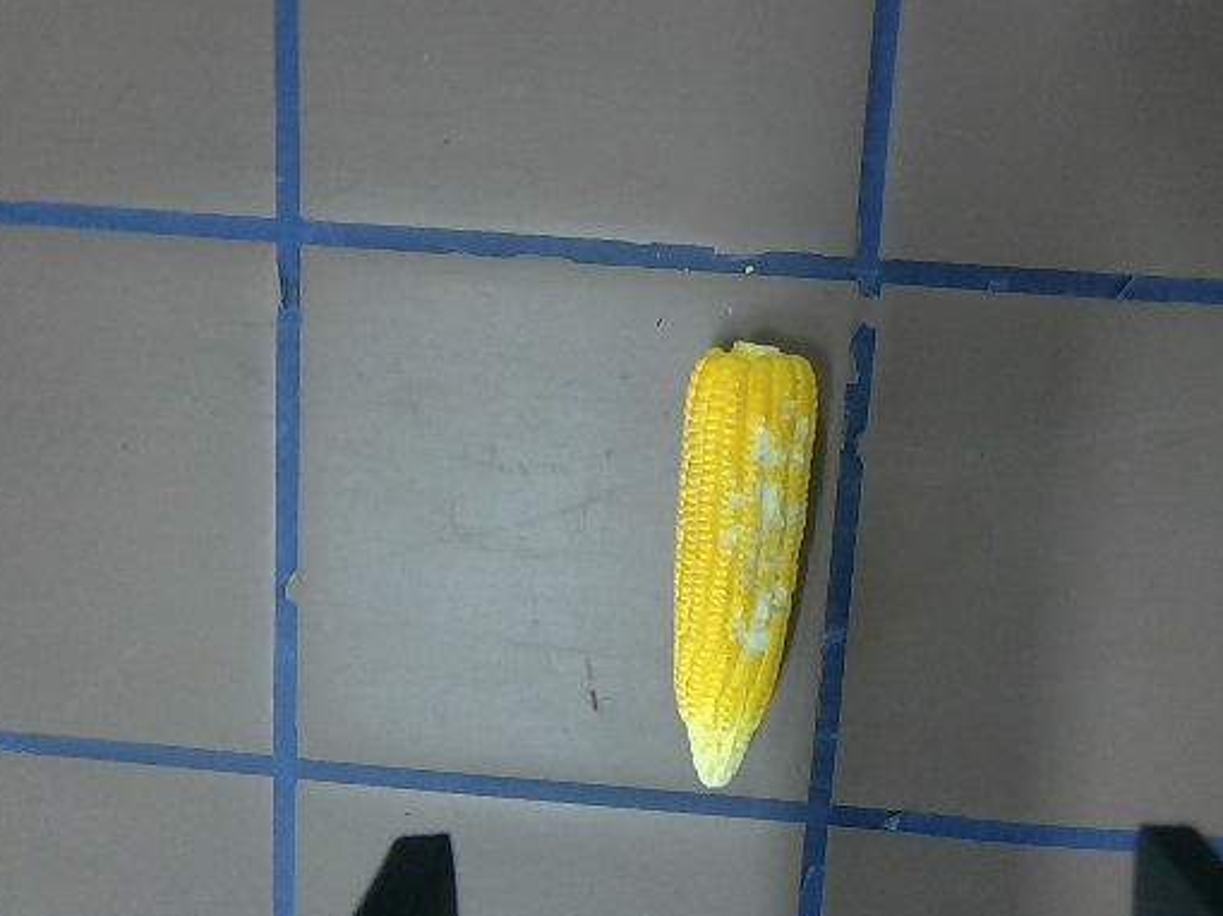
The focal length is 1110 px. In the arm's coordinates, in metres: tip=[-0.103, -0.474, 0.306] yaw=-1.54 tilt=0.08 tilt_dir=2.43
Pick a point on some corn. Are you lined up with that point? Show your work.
Corn: pixel (749, 428)
Where the gripper would land: (770, 490)
Gap right in the image ≈ -0.008 m
Gap up in the image ≈ 0.024 m
Image right, in the arm's axes = (cos(yaw), sin(yaw)) = (cos(-1.54), sin(-1.54)) = (0.031, -1.000)
Image up, in the arm's axes = (-sin(yaw), cos(yaw)) = (1.000, 0.031)
Move = gap right · image right + gap up · image up = -0.008 · (0.031, -1.000) + 0.024 · (1.000, 0.031) = (0.024, 0.009) m
Target = tip + move = (-0.103, -0.474) + (0.024, 0.009) = (-0.079, -0.465) m
Distance to move = √(0.024² + 0.009²) = 0.026 m
Lined up (within 0.02 m)? 0.026 ≥ 0.02, so no
